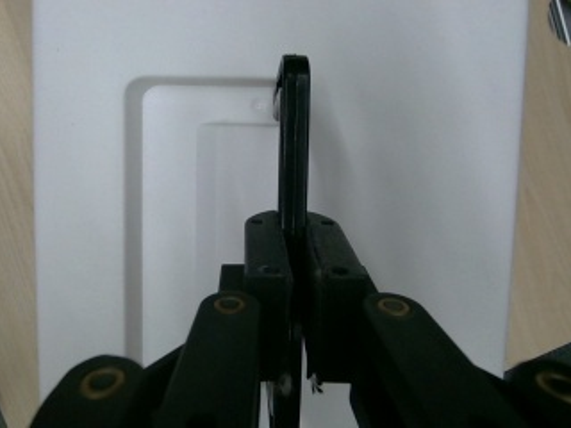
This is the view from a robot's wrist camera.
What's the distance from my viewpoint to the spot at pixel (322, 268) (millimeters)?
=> About 82 millimeters
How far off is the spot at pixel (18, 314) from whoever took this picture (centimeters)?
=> About 25.4 centimeters
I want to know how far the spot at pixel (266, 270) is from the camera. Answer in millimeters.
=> About 82 millimeters
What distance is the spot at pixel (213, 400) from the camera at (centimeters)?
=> About 5.2 centimeters
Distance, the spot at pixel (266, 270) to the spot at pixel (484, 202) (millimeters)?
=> About 130 millimeters
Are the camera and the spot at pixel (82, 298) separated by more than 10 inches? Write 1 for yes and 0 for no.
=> 0
